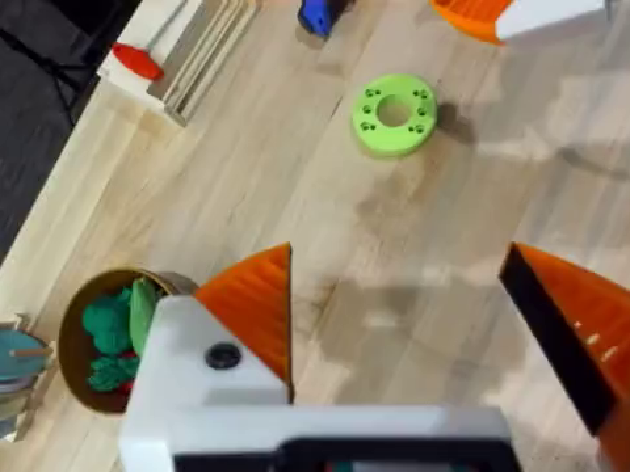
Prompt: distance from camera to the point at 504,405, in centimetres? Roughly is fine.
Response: 46

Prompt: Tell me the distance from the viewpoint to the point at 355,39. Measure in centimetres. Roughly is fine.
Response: 56

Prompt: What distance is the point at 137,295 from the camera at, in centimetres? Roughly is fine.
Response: 44

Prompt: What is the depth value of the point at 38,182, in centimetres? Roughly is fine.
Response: 169

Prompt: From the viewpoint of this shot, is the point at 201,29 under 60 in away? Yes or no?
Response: Yes.

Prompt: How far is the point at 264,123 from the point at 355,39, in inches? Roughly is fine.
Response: 6

